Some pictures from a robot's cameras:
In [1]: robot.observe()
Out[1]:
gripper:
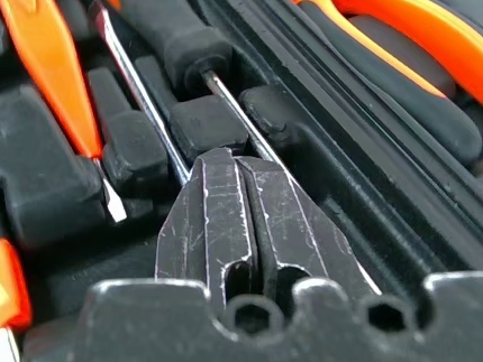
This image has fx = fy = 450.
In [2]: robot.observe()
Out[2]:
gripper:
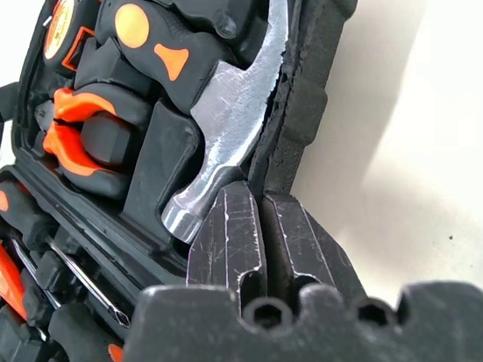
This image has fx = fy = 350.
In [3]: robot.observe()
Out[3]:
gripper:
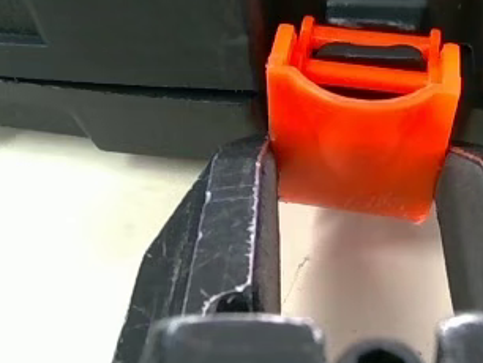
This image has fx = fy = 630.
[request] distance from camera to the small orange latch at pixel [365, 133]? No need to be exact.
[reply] Estimated at 90 mm.
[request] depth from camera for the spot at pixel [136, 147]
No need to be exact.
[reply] Somewhere near 138 mm.
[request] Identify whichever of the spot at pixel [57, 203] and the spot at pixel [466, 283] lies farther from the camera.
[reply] It's the spot at pixel [57, 203].
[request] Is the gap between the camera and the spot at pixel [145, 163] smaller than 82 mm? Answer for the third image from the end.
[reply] No.
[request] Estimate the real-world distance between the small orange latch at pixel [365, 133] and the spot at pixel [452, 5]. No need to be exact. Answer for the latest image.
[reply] Best guess: 24 mm.
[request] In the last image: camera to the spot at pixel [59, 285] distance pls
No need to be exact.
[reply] I'd say 130 mm.
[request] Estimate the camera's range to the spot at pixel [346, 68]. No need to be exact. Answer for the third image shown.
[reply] The camera is 89 mm from the spot at pixel [346, 68].
